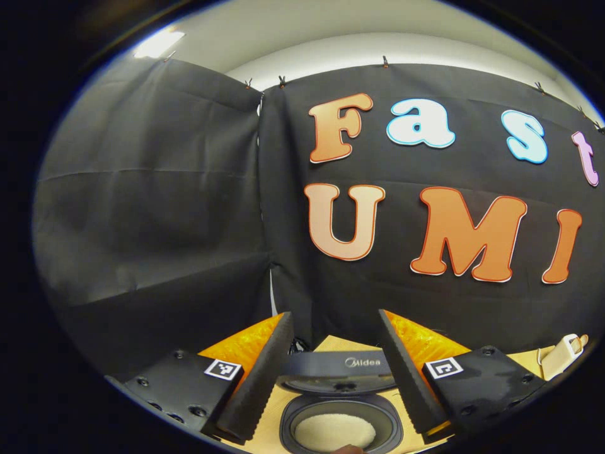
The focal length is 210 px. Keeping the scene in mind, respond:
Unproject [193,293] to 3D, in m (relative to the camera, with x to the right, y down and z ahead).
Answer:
(-0.391, 0.258, 0.602)

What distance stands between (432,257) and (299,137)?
71.4cm

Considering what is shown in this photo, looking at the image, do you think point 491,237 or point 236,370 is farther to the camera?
point 491,237

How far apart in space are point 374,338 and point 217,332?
0.638 meters

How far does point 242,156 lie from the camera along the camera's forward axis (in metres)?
0.812

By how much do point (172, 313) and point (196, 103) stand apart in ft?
2.818

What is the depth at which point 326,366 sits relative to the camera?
15.6 centimetres

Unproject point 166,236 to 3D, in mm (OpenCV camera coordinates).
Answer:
(-435, 30, 536)

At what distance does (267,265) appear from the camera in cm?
92.5

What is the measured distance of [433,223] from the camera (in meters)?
0.493

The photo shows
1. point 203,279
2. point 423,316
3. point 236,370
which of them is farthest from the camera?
point 203,279

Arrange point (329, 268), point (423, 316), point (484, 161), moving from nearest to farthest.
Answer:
point (484, 161), point (423, 316), point (329, 268)

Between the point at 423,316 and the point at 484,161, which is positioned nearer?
the point at 484,161

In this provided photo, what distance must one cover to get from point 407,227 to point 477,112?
524 millimetres

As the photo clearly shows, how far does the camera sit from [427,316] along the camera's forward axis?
515mm

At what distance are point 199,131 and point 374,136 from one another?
0.636 m

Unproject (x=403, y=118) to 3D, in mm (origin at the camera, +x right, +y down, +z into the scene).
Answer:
(311, -407, 505)

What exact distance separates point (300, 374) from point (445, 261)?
54.0cm

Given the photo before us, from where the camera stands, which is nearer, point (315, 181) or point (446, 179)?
point (446, 179)

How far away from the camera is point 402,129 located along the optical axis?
517 mm

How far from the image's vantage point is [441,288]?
0.488m

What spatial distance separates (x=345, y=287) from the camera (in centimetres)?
70.0

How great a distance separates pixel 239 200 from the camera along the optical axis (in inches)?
31.61
